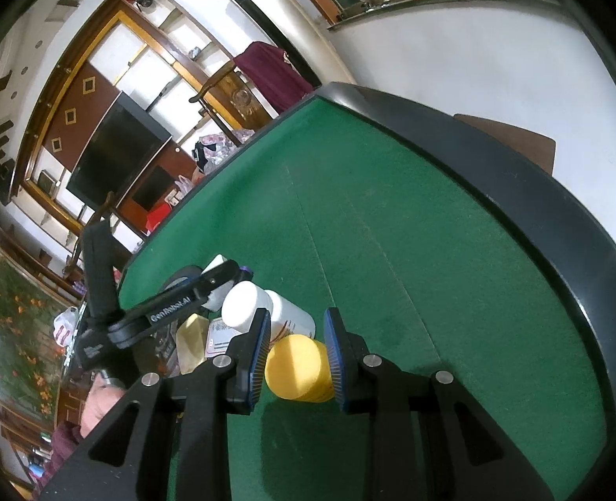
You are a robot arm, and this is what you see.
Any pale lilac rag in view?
No
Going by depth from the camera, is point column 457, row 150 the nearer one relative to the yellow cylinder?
No
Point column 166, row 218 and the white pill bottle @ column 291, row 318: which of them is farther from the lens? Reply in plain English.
Point column 166, row 218 is more distant.
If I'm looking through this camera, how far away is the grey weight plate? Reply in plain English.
I'd need a view that shows the grey weight plate, and this one doesn't.
